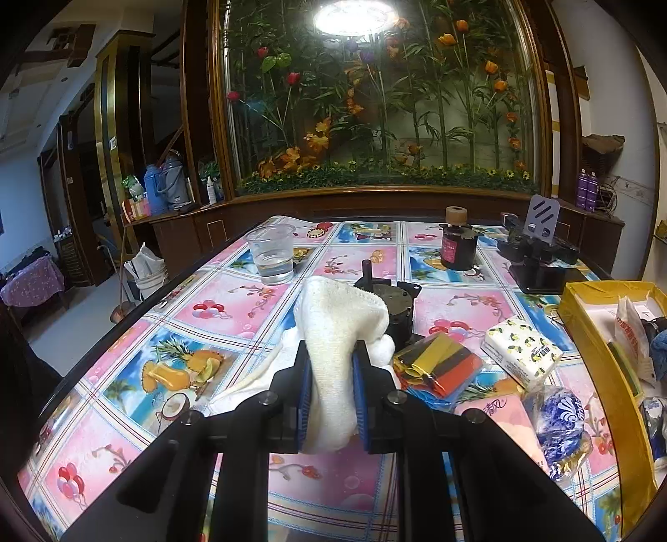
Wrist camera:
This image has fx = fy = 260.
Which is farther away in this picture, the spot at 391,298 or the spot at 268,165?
spot at 268,165

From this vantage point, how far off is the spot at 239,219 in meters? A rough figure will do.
1.4

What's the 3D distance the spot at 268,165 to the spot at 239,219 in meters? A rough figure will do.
0.4

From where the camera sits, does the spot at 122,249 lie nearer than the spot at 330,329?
No.

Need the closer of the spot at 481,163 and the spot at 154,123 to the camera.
spot at 481,163

